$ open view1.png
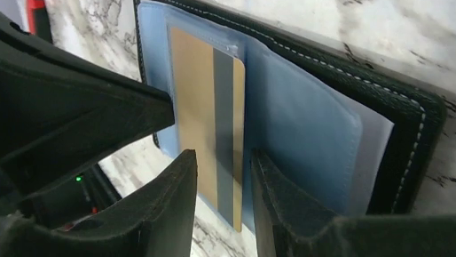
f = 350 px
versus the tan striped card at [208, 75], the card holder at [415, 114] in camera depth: closer
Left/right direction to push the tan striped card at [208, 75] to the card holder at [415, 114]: right.
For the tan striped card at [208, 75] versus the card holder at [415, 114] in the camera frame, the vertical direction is up.
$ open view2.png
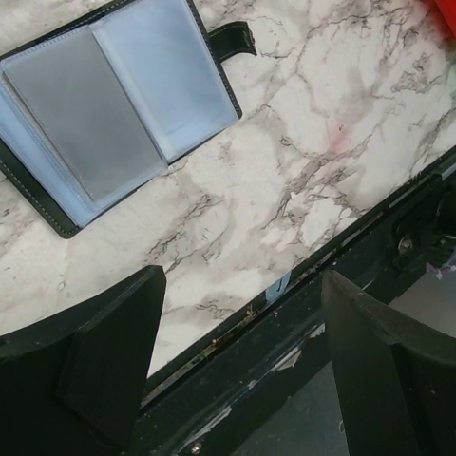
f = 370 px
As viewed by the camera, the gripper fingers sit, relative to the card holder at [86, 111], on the right.
